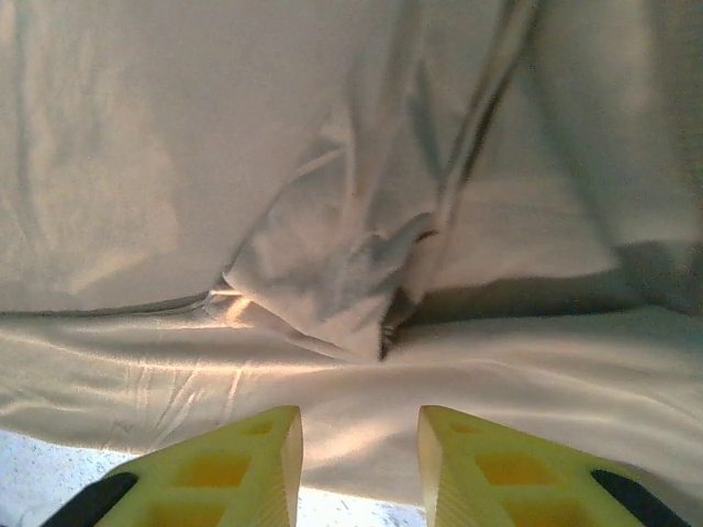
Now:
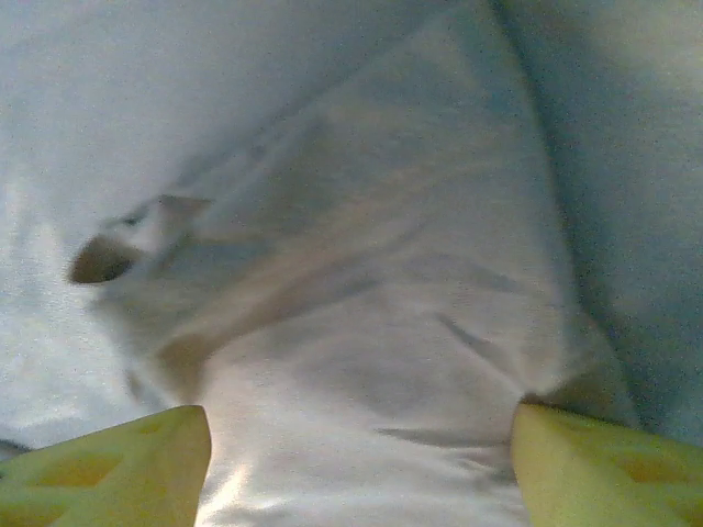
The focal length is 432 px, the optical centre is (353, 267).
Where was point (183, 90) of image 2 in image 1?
out of view
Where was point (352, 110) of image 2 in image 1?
out of view
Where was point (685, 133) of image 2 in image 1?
out of view
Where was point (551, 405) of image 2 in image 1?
on the gripper
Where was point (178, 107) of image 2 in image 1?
out of view
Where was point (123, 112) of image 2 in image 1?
out of view
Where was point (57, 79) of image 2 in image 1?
out of view
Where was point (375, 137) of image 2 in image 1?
out of view
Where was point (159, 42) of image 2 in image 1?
out of view
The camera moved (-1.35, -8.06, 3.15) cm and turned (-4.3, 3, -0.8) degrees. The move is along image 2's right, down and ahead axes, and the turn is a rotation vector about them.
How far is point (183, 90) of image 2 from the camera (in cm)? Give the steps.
Same point in image 1: out of view, so can't triangulate
Depth by eye ≈ 9.4 cm
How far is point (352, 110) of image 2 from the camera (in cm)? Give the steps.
Same point in image 1: out of view, so can't triangulate
Depth by eye ≈ 8.2 cm
